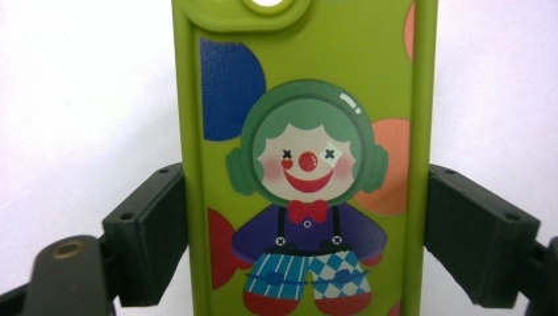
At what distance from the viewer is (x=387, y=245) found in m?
0.085

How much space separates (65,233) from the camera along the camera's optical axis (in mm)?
149

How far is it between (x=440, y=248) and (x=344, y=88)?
52mm

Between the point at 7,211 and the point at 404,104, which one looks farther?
the point at 7,211

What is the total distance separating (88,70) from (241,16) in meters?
0.152

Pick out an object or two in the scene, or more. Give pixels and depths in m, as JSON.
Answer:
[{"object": "green phone case", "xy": [305, 163], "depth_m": 0.082}]

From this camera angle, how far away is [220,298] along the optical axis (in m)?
0.089

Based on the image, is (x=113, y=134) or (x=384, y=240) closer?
(x=384, y=240)

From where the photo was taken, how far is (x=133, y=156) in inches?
6.30

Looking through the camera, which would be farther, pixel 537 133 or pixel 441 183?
pixel 537 133

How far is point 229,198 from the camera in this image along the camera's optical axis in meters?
0.084

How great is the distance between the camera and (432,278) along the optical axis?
13.2cm

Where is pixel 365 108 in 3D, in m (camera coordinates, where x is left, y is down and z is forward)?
(-0.024, -0.014, 0.080)

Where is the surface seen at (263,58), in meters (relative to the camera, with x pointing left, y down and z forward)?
(0.004, -0.027, 0.078)

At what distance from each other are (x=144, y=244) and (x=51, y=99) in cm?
16.7

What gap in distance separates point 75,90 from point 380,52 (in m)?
0.182

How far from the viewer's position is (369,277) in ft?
0.283

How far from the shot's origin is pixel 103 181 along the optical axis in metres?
0.157
